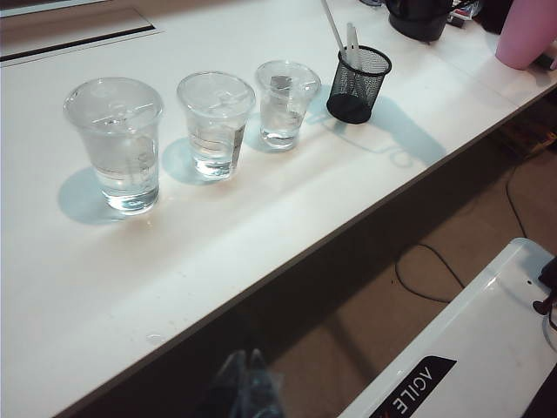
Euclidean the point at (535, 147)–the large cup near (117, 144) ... 198.9 centimeters.
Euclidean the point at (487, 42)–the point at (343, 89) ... 60.2 centimeters.
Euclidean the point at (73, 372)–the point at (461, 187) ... 165.6 centimeters.
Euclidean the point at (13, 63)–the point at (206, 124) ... 42.2 centimeters.
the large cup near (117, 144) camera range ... 40.5 centimeters.
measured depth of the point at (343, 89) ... 67.3 centimeters.
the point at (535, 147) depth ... 185.8 centimeters.
